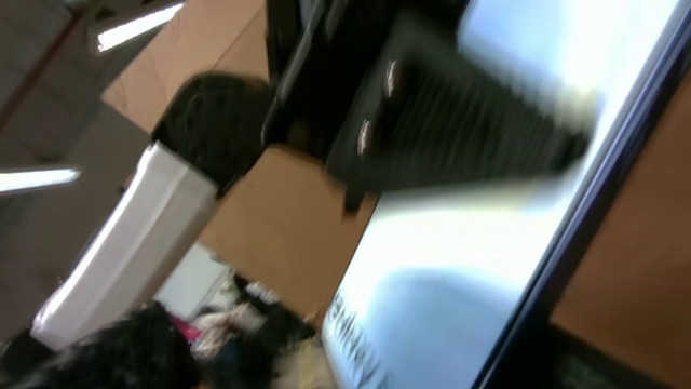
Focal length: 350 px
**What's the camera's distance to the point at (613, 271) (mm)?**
420 mm

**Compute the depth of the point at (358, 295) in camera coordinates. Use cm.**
12 cm

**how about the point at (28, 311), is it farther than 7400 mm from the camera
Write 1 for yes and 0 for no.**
0

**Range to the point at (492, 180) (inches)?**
3 in

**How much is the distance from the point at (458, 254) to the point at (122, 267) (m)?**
0.24 m

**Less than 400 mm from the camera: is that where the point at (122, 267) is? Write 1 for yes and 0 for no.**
1

